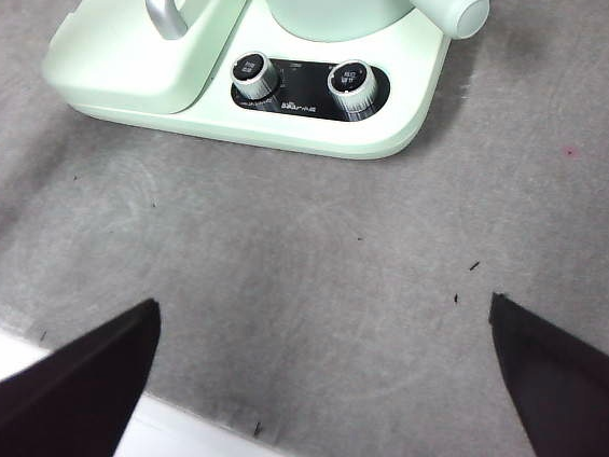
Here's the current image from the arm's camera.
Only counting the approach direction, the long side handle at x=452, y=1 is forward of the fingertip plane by 8 in.
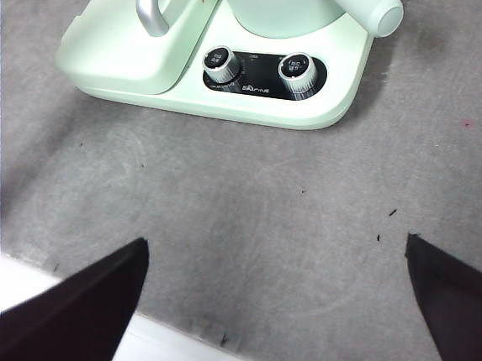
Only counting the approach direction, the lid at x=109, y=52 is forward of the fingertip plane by 13 in.
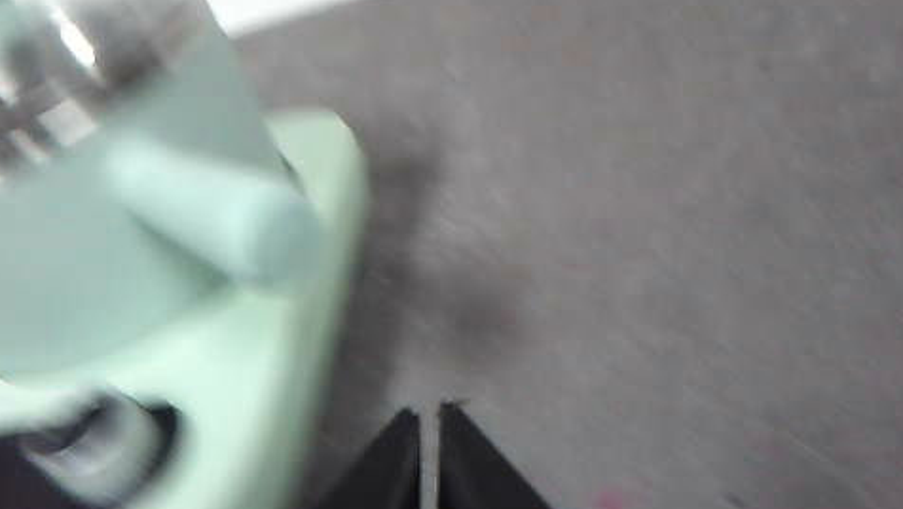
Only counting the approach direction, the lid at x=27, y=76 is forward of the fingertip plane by 9 in.
